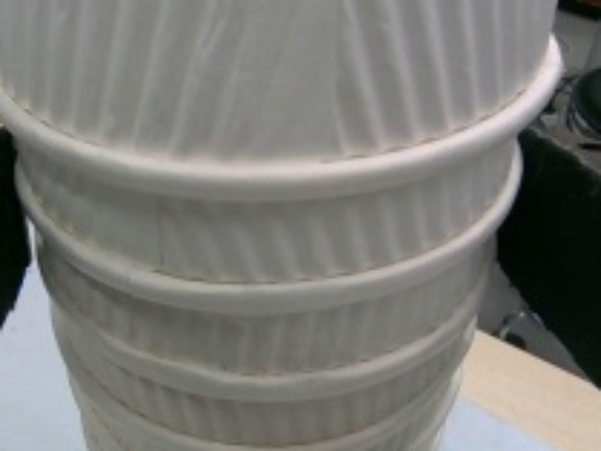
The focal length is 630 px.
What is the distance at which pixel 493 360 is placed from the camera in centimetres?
43.6

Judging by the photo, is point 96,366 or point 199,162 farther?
point 96,366

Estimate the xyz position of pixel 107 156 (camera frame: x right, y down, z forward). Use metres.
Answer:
(-0.020, -0.007, 0.063)

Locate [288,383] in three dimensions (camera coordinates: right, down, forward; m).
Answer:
(-0.002, 0.020, 0.081)

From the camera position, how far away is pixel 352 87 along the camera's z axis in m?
0.059

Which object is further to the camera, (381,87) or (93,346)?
(93,346)

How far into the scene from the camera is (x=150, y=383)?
85mm

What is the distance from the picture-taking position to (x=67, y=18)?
5.7 cm

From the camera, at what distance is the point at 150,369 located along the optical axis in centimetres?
8.1

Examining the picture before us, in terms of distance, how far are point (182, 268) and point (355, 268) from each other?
20 mm

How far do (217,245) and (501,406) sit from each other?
373mm

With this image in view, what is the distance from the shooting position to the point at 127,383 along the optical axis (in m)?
0.087

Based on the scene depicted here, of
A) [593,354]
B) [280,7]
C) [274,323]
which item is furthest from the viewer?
[593,354]

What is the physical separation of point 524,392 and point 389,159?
1.275 ft

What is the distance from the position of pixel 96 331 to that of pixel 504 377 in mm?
382

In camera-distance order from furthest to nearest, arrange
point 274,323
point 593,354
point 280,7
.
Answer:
point 593,354
point 274,323
point 280,7

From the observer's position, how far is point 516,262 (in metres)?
0.113

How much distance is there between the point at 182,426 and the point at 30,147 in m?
0.045

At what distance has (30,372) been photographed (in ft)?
1.279

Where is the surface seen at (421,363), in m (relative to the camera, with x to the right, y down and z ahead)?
(0.016, 0.019, 0.089)

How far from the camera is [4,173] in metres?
0.093

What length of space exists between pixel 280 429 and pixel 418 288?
1.10 inches
